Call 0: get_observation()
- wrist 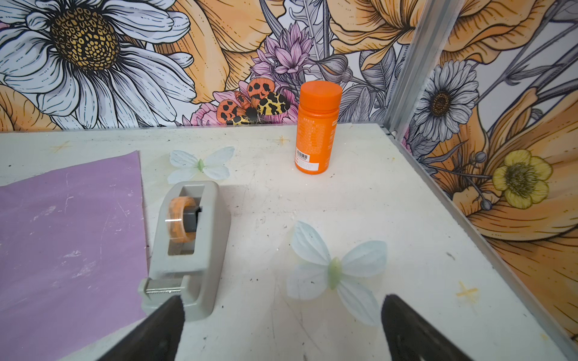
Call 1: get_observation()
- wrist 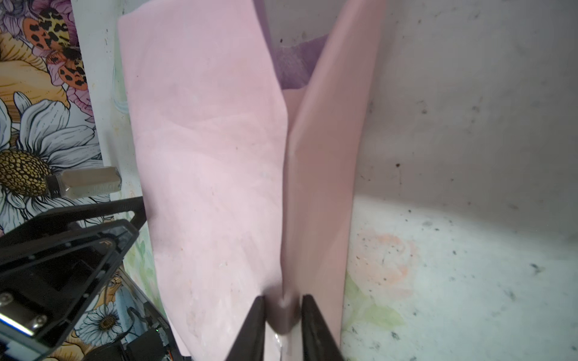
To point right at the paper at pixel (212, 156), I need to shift 0.031 m left and 0.059 m up.
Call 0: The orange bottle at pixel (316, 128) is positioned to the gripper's right.
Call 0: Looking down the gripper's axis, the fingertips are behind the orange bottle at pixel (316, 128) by 0.199 m.
